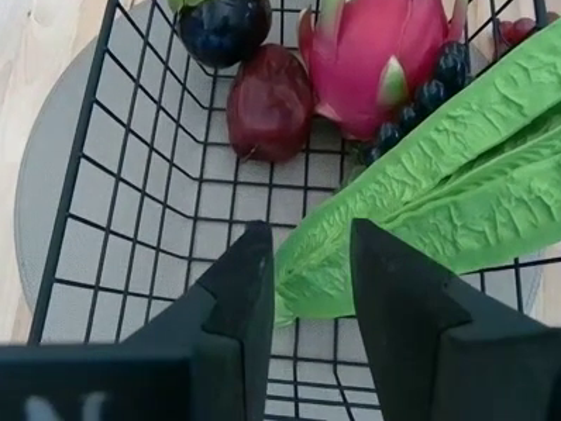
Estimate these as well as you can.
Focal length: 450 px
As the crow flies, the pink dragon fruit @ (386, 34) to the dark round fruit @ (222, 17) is 10.0 centimetres.
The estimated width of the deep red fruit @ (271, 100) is 5.7 centimetres.
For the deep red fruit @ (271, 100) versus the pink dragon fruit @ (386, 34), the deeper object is the deep red fruit.
